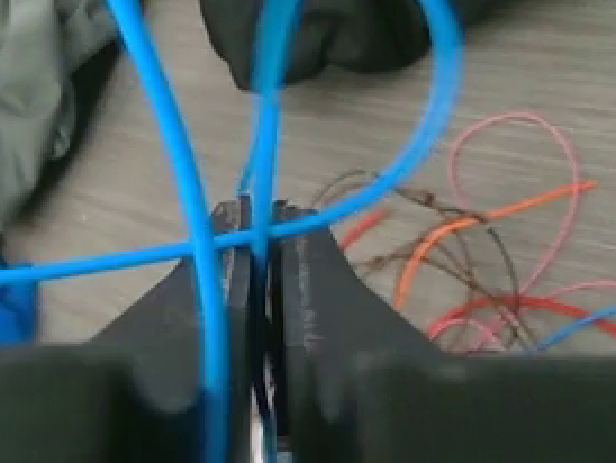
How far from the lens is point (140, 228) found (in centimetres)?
53.5

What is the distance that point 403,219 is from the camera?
44.0cm

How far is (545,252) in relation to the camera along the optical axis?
39.4cm

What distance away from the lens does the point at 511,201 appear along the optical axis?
1.353ft

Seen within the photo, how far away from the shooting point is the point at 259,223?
0.410ft

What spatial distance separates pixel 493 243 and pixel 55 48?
0.320 meters

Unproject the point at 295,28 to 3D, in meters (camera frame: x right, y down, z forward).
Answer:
(-0.006, -0.102, 0.433)

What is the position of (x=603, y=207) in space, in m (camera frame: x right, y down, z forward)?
(0.129, -0.011, 0.388)

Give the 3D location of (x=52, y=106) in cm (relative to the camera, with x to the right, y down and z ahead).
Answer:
(-16.6, -8.1, 56.3)

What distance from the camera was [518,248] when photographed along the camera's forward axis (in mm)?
402

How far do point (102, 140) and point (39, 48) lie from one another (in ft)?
0.242

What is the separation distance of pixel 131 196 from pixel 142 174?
0.62 inches

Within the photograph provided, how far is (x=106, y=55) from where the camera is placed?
0.621 m

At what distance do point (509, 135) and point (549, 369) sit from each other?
0.403m

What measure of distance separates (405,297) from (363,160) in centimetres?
8.2

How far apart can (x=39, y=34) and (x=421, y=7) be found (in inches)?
10.47

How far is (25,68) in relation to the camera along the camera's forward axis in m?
0.557

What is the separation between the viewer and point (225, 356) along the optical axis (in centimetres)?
8.7
